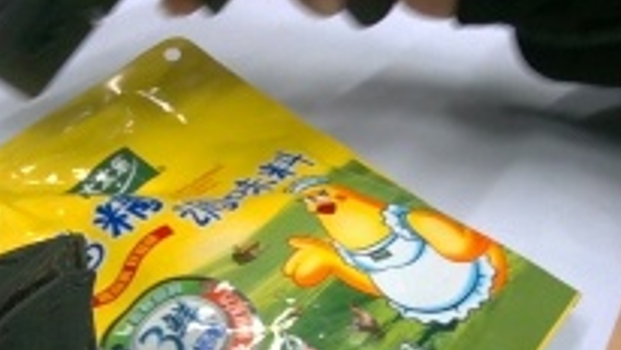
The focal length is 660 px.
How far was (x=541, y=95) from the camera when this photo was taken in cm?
34.1

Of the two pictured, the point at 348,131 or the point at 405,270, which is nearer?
the point at 405,270

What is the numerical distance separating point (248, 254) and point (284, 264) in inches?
0.46

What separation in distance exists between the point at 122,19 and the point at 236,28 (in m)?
0.063

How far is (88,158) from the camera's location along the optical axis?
24.4 cm

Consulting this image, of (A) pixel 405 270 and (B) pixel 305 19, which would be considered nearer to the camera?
(A) pixel 405 270

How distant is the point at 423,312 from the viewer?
17.8 centimetres

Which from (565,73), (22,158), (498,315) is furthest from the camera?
(565,73)

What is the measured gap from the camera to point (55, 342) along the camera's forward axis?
7.8cm

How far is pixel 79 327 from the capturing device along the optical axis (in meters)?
0.084

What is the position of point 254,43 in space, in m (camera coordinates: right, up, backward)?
(-0.030, 0.070, -0.364)

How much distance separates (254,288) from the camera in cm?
18.6

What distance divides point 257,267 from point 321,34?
0.706 ft

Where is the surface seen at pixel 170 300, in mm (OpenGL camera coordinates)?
(-40, -36, -184)

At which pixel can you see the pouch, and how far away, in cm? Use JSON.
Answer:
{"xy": [275, 321], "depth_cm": 17.6}

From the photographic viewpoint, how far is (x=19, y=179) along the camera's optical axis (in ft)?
0.773

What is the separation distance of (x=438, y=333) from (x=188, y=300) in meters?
0.070

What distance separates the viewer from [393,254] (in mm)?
194
